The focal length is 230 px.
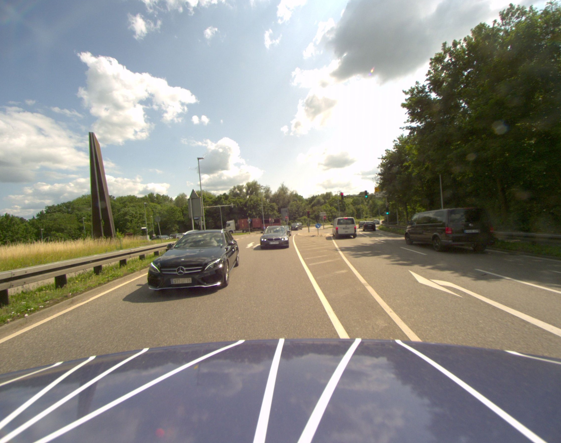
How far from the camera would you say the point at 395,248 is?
12.7 metres

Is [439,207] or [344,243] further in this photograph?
[439,207]

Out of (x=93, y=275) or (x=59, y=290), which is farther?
(x=93, y=275)

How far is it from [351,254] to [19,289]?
11.0 meters

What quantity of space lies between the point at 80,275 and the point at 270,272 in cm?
511

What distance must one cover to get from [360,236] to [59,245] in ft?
78.0

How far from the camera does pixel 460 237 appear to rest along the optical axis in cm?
867

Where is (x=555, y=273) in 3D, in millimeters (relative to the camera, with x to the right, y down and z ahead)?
(7766, 1487, 6303)

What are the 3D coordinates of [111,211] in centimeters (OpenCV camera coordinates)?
(-1941, -115, 2621)

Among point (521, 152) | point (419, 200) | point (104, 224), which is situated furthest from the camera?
point (419, 200)

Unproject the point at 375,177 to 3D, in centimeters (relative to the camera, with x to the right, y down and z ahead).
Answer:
(1218, -557, 2910)

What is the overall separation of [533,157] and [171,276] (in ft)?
49.6

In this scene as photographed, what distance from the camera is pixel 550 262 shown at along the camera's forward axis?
7743 millimetres

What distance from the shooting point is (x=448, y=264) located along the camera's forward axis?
8074 mm

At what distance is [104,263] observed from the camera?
6852 millimetres

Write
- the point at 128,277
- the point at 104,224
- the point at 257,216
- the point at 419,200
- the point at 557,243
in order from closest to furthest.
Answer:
the point at 128,277 → the point at 557,243 → the point at 104,224 → the point at 419,200 → the point at 257,216

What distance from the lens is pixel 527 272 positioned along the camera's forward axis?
6.41 meters

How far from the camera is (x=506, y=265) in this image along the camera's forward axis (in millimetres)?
7487

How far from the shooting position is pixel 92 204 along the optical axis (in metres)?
23.5

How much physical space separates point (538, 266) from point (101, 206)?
3187 centimetres

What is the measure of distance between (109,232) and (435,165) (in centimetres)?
3121

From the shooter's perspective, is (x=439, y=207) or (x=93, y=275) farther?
(x=439, y=207)

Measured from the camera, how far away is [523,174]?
11584 millimetres
